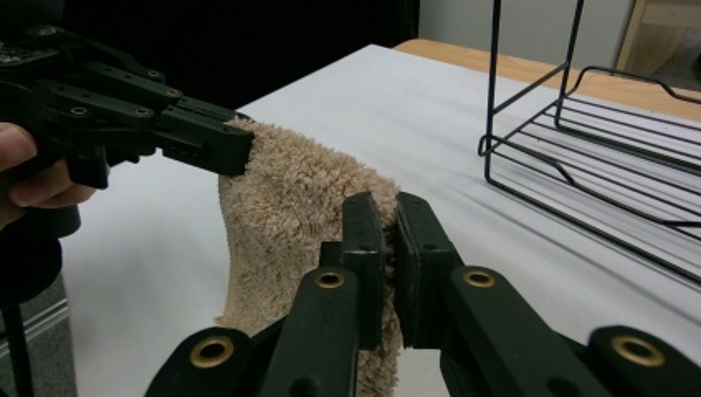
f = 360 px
How far off is the towel at column 285, row 215 from whoever took this picture?
~161 mm.
Less than 320 mm from the camera: is that where point column 230, row 139 is? (yes/no)
Yes.
In this picture, how far from the camera is point column 600, row 214?
~260 mm.
How far from the camera would you say point column 379, row 105 is?
~446 mm.
